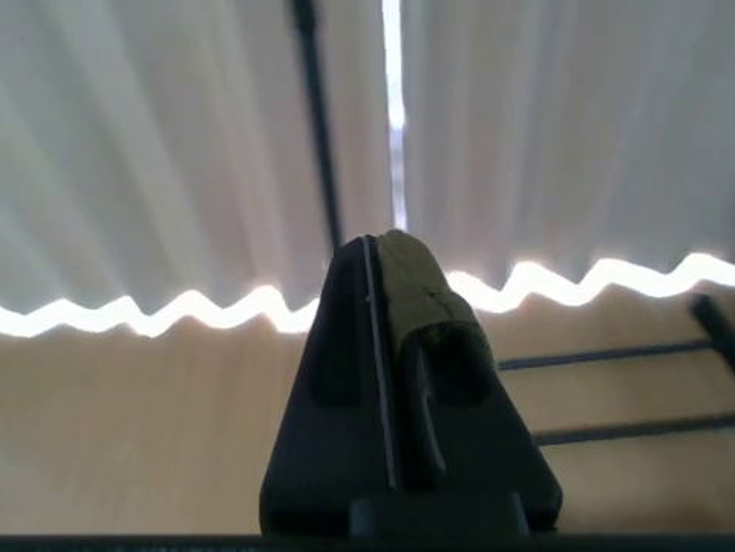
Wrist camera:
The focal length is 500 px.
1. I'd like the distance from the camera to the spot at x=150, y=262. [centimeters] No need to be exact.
~103 centimeters
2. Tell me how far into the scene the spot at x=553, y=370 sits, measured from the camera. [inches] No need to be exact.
~39 inches
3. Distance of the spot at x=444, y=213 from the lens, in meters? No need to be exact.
~0.95 meters
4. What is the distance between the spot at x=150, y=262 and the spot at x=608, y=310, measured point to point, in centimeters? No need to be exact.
~98 centimeters
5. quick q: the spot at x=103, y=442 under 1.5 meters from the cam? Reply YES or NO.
YES
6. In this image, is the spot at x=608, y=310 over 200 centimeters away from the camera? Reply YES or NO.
NO
